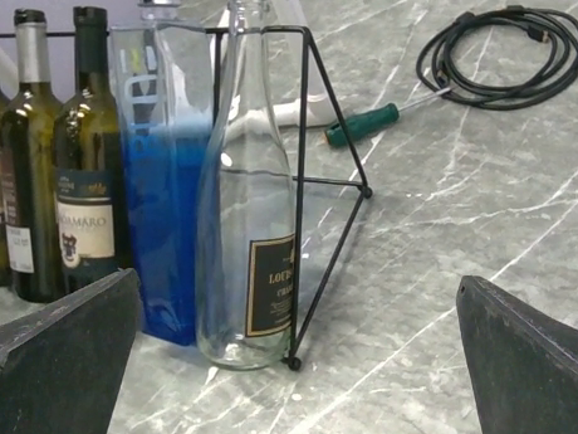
### Check the distance from my fingertips to the blue bottle located at 160,48.
approximately 35 centimetres

